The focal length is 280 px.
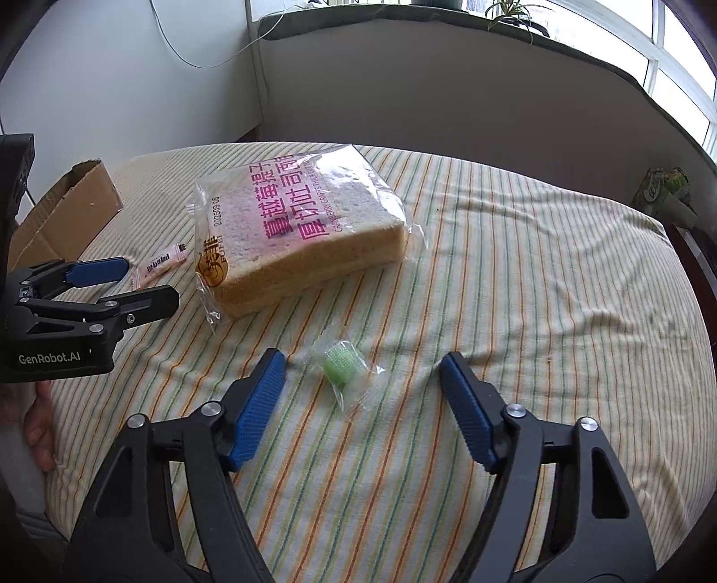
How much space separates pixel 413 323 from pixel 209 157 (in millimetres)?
277

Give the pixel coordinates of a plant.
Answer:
(511, 14)

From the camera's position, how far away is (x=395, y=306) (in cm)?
13.8

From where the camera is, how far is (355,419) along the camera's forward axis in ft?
0.339

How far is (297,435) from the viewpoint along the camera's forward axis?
0.323 ft

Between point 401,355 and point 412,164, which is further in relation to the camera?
point 412,164

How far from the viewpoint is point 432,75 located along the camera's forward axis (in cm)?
45.4

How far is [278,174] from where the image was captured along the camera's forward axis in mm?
142

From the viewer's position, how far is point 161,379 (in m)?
0.109

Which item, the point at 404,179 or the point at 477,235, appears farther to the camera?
the point at 404,179

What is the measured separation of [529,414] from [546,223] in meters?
0.169

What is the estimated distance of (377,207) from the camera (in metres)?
0.139

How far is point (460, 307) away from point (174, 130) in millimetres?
589

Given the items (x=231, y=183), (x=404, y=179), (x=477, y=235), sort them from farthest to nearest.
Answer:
(x=404, y=179) > (x=477, y=235) > (x=231, y=183)

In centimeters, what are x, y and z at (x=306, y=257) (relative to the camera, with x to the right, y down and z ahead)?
(-2.4, -1.2, 12.5)

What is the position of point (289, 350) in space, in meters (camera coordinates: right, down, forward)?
(-0.033, 0.031, 0.124)

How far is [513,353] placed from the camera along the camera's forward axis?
11.9 centimetres

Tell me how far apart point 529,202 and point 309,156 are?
0.579 ft
